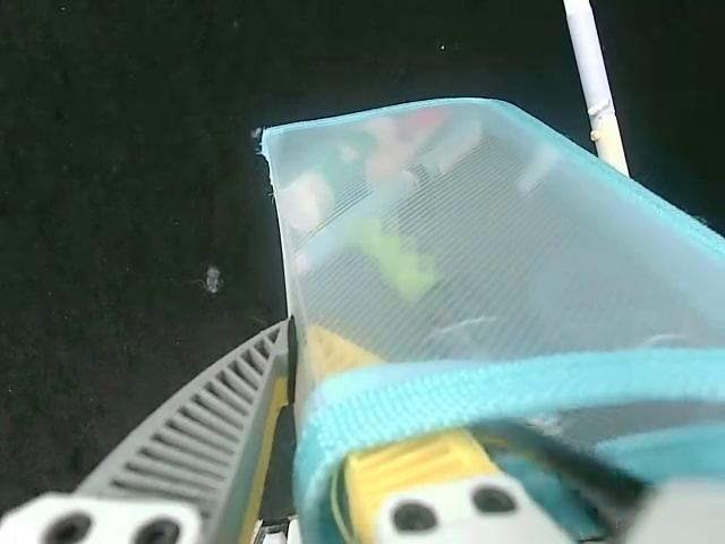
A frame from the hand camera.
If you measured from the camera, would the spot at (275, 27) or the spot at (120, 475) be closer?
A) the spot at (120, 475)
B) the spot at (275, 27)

A)

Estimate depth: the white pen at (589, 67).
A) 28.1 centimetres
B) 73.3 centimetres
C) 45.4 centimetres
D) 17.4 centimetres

A)

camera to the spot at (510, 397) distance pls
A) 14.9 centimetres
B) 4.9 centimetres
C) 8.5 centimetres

C)

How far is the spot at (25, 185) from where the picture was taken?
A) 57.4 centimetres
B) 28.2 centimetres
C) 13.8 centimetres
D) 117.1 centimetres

B)

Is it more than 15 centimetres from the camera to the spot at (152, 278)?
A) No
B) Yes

B)

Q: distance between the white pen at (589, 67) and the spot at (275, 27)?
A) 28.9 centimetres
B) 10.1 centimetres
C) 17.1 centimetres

C)

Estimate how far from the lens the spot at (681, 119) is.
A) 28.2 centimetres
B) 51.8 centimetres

A)

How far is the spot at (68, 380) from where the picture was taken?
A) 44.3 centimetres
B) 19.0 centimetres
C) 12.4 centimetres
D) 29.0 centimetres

D)

